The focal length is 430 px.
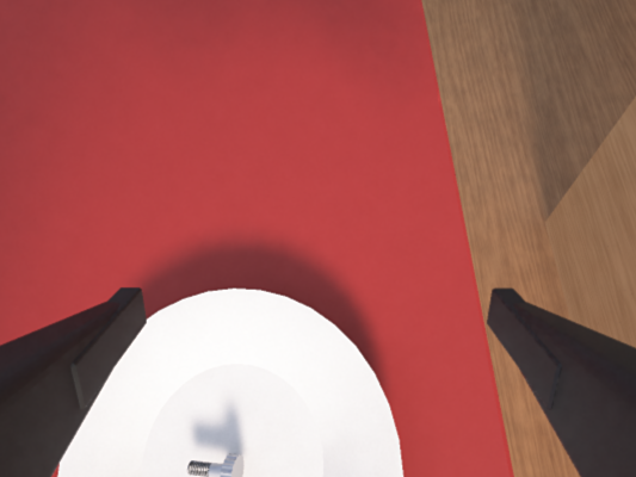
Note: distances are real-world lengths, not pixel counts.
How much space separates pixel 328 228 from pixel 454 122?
3.825ft

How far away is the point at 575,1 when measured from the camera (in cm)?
132.6

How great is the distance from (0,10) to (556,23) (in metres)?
1.453

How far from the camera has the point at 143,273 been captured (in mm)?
238

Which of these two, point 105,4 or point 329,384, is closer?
point 329,384

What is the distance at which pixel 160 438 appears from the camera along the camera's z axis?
0.200 m

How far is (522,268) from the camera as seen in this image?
107.9 cm

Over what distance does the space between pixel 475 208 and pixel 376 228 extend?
102.6 centimetres

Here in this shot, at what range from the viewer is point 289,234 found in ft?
0.747

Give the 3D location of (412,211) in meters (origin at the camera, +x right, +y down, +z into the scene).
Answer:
(0.048, -0.014, 0.218)

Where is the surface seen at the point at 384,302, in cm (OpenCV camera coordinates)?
(3.2, 3.1, 20.4)

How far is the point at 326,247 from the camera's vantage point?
0.724 feet

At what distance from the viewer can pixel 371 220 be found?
22.1 cm

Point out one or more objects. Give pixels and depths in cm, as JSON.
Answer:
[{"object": "plate", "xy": [247, 406], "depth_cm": 19.7}, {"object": "bolt", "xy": [224, 471], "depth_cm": 17.5}]

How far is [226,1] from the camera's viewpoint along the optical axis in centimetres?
30.2

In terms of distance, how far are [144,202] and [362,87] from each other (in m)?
0.145
